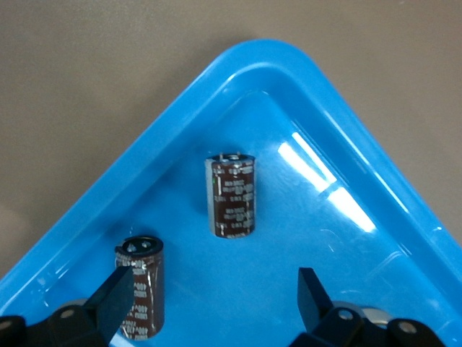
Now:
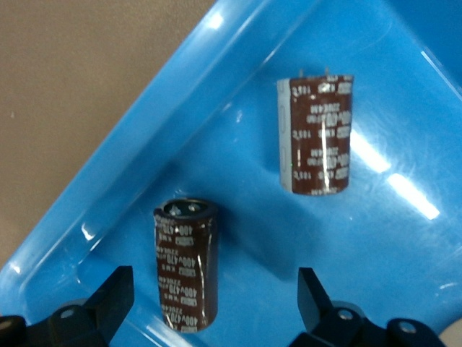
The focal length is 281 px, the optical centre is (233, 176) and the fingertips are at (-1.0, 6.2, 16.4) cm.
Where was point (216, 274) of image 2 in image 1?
[163, 293]
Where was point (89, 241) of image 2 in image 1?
[57, 273]
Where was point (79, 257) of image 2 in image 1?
[47, 286]
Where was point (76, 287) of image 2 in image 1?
[44, 309]
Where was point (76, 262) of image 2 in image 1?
[45, 289]
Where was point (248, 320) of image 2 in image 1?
[188, 328]
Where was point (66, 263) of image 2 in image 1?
[37, 291]
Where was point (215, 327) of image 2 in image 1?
[162, 335]
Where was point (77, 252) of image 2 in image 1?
[46, 282]
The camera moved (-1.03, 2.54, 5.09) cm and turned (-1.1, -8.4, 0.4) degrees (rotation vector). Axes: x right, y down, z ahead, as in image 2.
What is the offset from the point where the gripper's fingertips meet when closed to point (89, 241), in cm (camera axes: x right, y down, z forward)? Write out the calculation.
Match in image 1: (57, 273)
Lens distortion: small
Without the rotation = (57, 273) rotated by (1.1, 8.4, -0.4) degrees = (111, 261)
Shift in x = 111 - 89 = 22 px
Pixels from centre = 111 - 233 = -122 px
Depth = (focal length * move right - pixels from centre * move ahead) / shift = (281 * (-1.03) - (-122) * 5.09) / 22 = (-289.43 - (-620.98)) / 22 = 331.55 / 22 = 15.1 cm
Right of the camera = (x - centre x) * depth / focal length = (89 - 233) * 15.1 / 281 = -7.7 cm
Down from the camera = (y - centre y) * depth / focal length = (241 - 176) * 15.1 / 281 = 3.5 cm
Offset = (right, down, depth) - fingertips = (-7.7, 3.5, 15.1) - (-1.0, 6.2, 16.4) = (-6.7, -2.7, -1.3) cm
Would closing now pinch that exact spot? no
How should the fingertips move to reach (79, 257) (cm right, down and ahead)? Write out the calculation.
Match in image 1: (47, 286)
Lens distortion: small
Without the rotation = (47, 286) rotated by (1.1, 8.4, -0.4) degrees = (103, 273)
Shift in x = 103 - 79 = 24 px
Pixels from centre = 103 - 233 = -130 px
Depth = (focal length * move right - pixels from centre * move ahead) / shift = (281 * (-1.03) - (-130) * 5.09) / 24 = (-289.43 - (-661.7)) / 24 = 372.27 / 24 = 15.5 cm
Right of the camera = (x - centre x) * depth / focal length = (79 - 233) * 15.5 / 281 = -8.5 cm
Down from the camera = (y - centre y) * depth / focal length = (257 - 176) * 15.5 / 281 = 4.5 cm
Offset = (right, down, depth) - fingertips = (-8.5, 4.5, 15.5) - (-1.0, 6.2, 16.4) = (-7.5, -1.7, -0.9) cm
Would closing now pinch that exact spot? no
